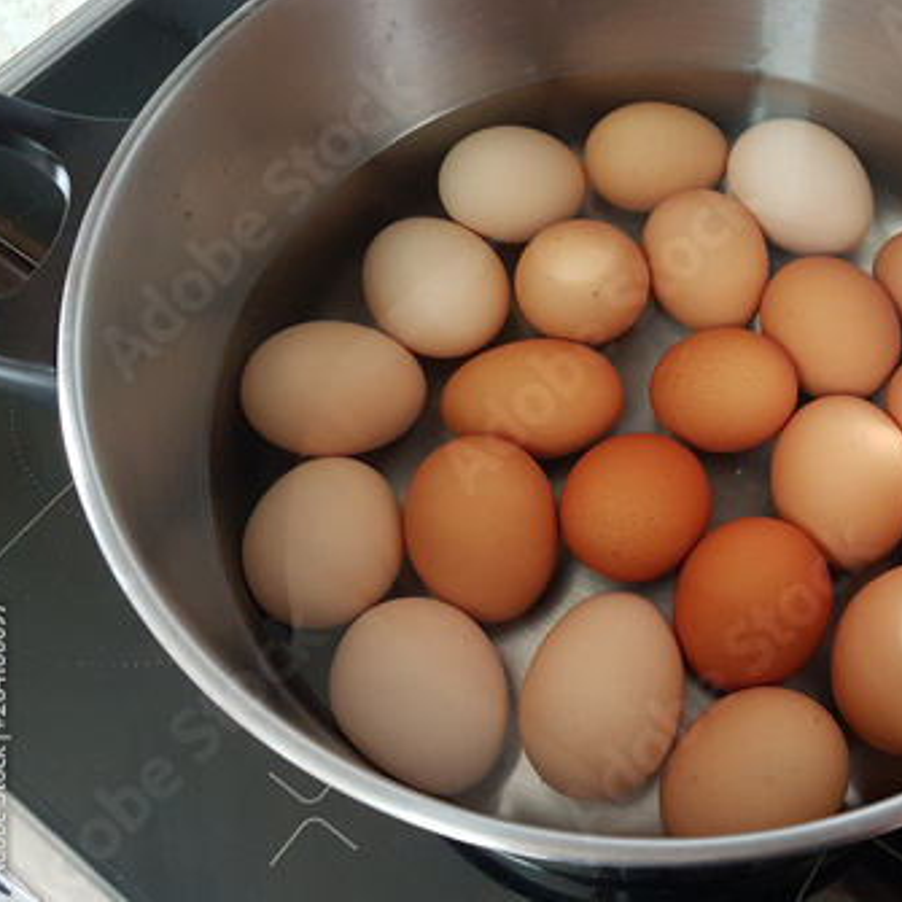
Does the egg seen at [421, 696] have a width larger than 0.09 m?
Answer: No.
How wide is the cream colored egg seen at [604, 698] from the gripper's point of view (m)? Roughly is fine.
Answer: 0.04 m.
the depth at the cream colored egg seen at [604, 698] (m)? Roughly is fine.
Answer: 0.42 m.
